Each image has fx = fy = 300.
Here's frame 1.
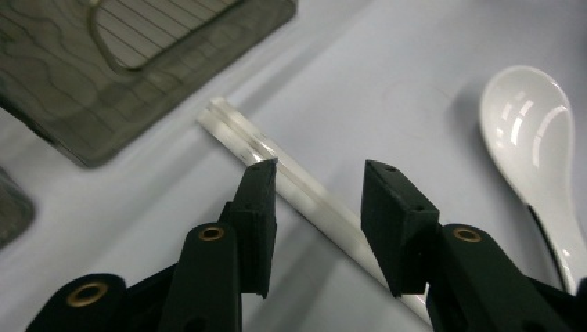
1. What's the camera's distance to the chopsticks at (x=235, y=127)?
0.145 m
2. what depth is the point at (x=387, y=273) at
0.080 m
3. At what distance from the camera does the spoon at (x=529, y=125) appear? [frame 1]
0.137 m
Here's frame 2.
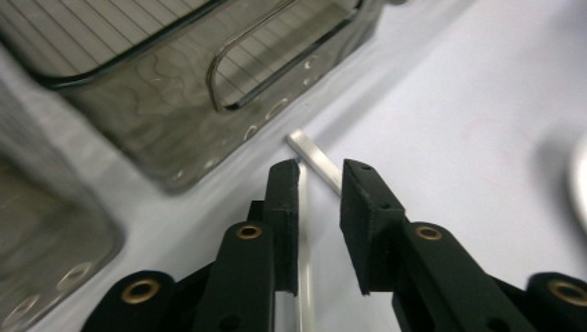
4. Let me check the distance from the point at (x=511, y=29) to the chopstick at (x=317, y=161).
0.153 m
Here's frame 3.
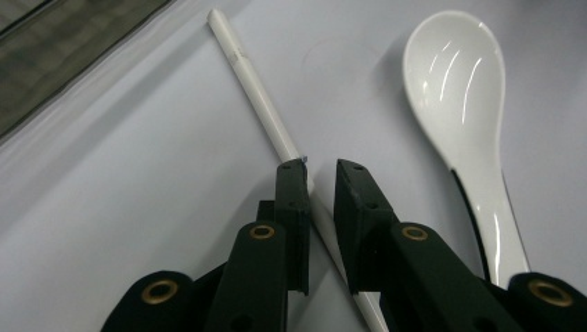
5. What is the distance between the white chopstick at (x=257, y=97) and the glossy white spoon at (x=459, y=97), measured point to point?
0.084 m
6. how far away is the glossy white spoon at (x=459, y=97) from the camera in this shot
0.121 m
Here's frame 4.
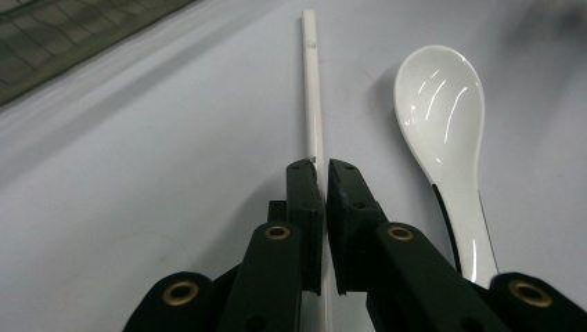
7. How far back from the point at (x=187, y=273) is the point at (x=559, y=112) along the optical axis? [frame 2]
0.040 m
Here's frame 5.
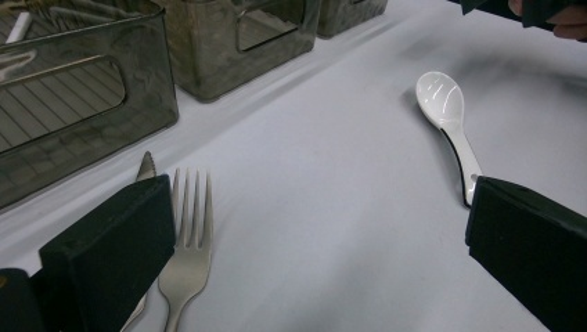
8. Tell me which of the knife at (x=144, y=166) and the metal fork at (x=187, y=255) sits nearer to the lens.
The metal fork
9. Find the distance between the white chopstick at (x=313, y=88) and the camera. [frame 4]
0.143 m
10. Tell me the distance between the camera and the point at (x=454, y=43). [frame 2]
0.177 m
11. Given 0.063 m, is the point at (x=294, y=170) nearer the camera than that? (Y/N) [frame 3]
N
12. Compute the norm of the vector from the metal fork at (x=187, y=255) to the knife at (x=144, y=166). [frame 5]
0.068 m
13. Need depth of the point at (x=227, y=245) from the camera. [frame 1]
0.064 m
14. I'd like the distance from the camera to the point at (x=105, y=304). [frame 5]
0.061 m
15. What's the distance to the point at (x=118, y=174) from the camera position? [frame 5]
0.180 m
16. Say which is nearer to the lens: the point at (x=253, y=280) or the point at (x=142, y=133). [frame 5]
The point at (x=253, y=280)
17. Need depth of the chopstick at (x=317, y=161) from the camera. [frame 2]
0.142 m
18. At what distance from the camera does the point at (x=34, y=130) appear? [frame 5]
0.161 m
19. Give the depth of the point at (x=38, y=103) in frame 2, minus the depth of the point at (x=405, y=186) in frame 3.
0.030 m
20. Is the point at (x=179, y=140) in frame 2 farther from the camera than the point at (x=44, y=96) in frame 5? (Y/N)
N
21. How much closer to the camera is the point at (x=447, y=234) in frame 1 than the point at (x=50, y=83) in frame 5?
0.106 m
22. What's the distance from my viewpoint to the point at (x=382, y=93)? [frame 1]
0.160 m
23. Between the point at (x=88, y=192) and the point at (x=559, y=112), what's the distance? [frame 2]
0.239 m
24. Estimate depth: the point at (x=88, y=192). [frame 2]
0.132 m
